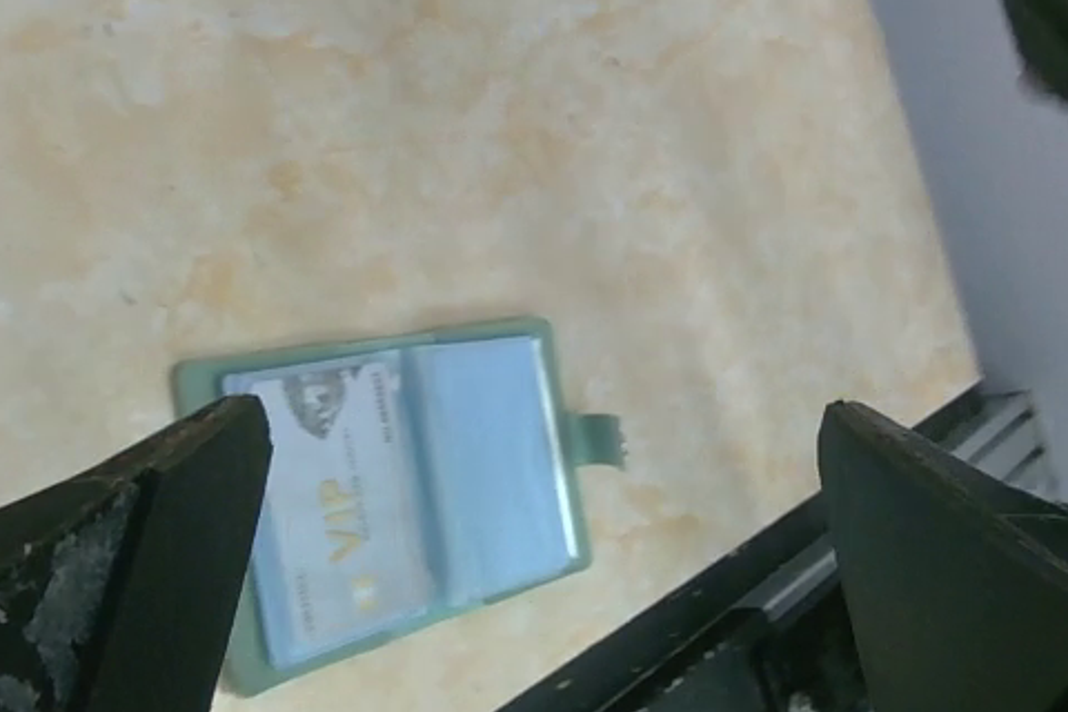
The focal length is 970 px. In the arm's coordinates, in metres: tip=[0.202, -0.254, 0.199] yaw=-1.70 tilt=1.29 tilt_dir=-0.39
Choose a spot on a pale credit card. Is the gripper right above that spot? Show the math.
Pale credit card: pixel (345, 586)
Going straight down, the gripper lands at: (120, 517)
Error right in the image ≈ 0.073 m
Error up in the image ≈ -0.018 m
Image right, in the arm's axes = (cos(yaw), sin(yaw)) = (cos(-1.70), sin(-1.70)) = (-0.129, -0.992)
Image up, in the arm's axes = (-sin(yaw), cos(yaw)) = (0.992, -0.129)
Move = error right · image right + error up · image up = 0.073 · (-0.129, -0.992) + (-0.018) · (0.992, -0.129) = (-0.027, -0.070) m
New position = tip + move = (0.202, -0.254) + (-0.027, -0.070) = (0.175, -0.324) m
Length of the move = √((-0.027)² + (-0.070)²) = 0.075 m
Lined up (within 0.02 m)? 0.075 ≥ 0.02, so no
